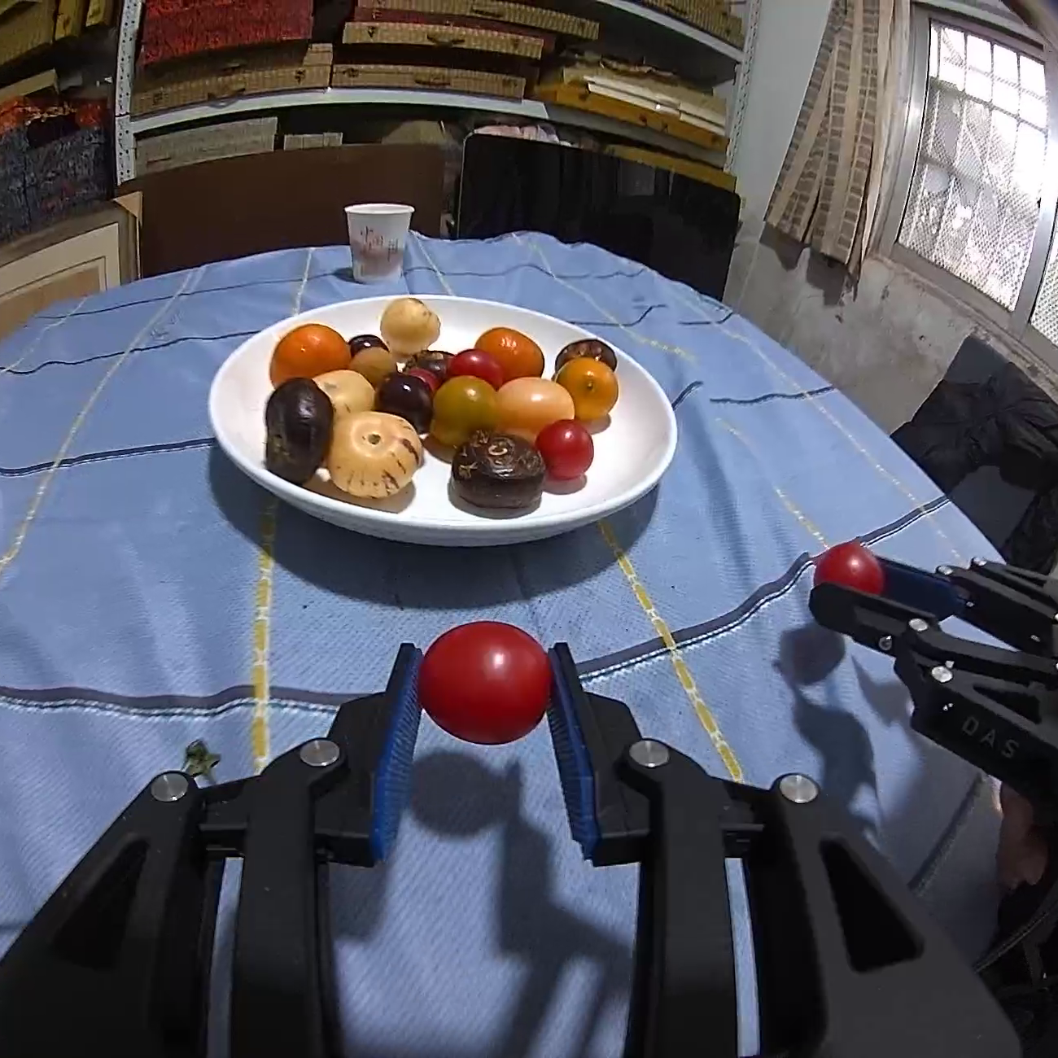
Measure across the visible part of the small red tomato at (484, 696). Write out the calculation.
Actual size ≈ 2.8 cm
Edge pixels: (484, 622), (484, 743)
Size in pixels = 743 - 622 = 121 px
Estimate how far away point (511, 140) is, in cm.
100.5
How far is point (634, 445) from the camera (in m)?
0.265
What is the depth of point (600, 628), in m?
0.196
